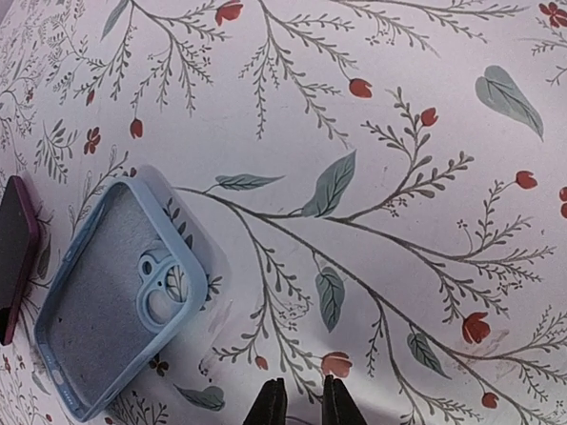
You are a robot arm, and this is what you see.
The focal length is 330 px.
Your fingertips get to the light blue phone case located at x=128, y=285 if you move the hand 0.083 meters to the left, 0.002 meters up and 0.053 meters forward.
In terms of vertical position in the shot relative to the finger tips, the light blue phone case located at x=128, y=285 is further up.
